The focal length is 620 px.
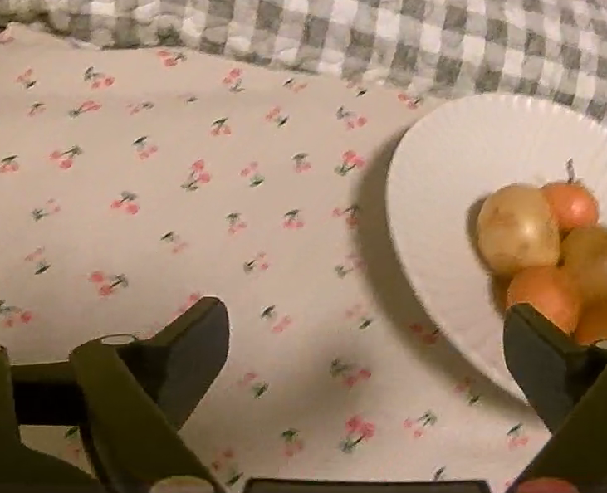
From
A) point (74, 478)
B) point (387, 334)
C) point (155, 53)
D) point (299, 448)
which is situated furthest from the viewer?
point (155, 53)

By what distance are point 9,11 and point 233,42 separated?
0.479ft

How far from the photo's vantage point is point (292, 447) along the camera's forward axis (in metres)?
0.245

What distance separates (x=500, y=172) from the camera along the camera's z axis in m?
0.333

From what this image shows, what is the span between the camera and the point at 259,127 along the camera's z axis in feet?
1.099

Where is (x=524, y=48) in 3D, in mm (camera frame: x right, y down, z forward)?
(147, -131, 380)

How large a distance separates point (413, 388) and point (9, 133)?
240mm

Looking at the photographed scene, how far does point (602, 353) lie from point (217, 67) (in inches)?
12.22

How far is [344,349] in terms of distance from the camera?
0.276m

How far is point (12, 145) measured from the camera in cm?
29.7

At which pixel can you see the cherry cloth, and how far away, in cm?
[95, 201], 29.1 cm

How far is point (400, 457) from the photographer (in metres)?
0.251

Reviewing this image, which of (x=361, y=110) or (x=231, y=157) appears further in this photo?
(x=361, y=110)

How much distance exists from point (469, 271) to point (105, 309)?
0.170 meters

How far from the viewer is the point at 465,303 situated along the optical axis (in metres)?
0.269

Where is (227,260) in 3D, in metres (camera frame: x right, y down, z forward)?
(-0.036, 0.007, 0.290)

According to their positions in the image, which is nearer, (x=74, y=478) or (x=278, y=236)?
(x=74, y=478)

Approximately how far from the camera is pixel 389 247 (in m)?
0.315
